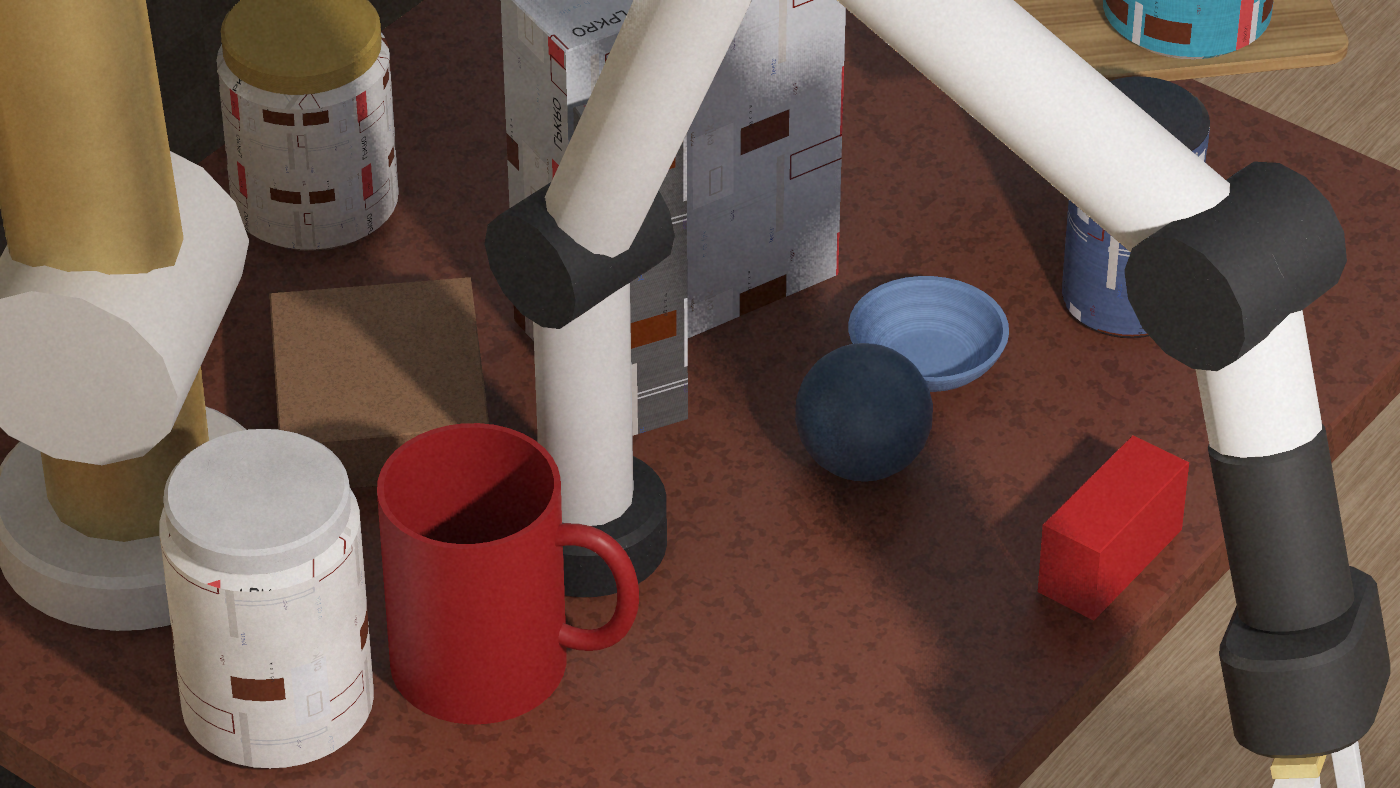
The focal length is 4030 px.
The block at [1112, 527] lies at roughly 6.1 ft from the camera.
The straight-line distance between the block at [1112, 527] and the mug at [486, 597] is 1.0 ft.
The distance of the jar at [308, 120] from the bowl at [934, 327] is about 1.1 ft.
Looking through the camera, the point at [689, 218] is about 6.5 ft away.
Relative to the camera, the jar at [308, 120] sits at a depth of 6.6 ft.
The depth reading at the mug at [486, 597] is 5.9 ft.
